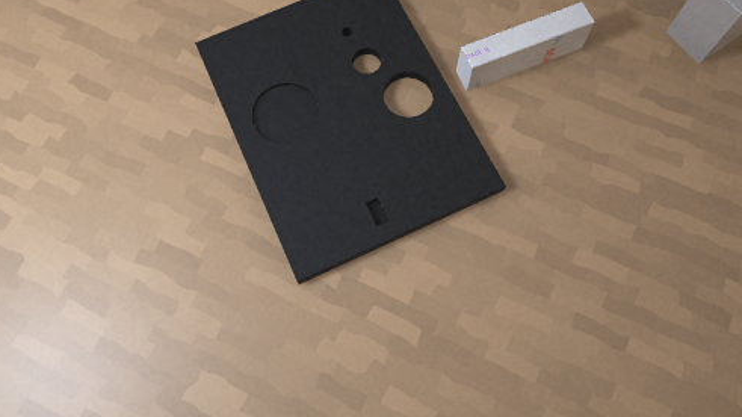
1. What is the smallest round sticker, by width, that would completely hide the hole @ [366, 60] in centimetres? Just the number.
2.4
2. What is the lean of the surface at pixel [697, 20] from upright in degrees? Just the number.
0
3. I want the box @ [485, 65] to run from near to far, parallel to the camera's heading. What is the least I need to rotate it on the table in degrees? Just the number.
70
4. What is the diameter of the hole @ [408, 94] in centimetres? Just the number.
4.0
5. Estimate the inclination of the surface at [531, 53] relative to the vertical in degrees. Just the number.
1
